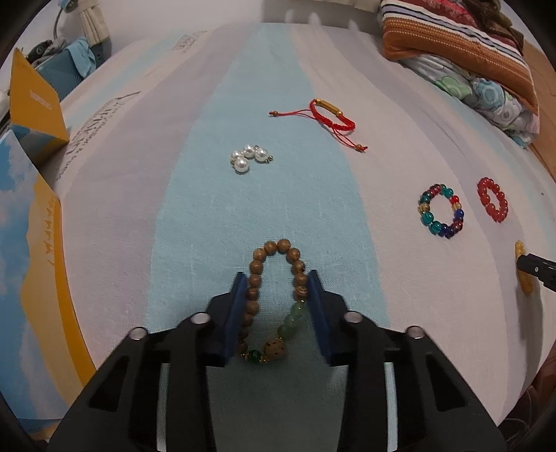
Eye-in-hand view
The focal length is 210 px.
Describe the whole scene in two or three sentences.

Several beaded and corded loops are spread out on a cloth with wide, pale stripes. Folded fabrics are piled in the top right corner, and something with blue and orange surfaces stands along the left edge. Dark gripper fingers reach in from the bottom of the view.

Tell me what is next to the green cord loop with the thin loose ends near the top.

That cord loop is red, not green; white beads are nearby.

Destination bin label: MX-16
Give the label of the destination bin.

The destination bin's label is MX-16.

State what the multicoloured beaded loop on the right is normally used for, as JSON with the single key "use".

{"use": "worn around the wrist as jewellery"}

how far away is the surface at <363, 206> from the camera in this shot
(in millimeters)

150 millimetres

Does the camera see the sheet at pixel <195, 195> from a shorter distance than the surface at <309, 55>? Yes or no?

yes

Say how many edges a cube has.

A cube has twelve edges.

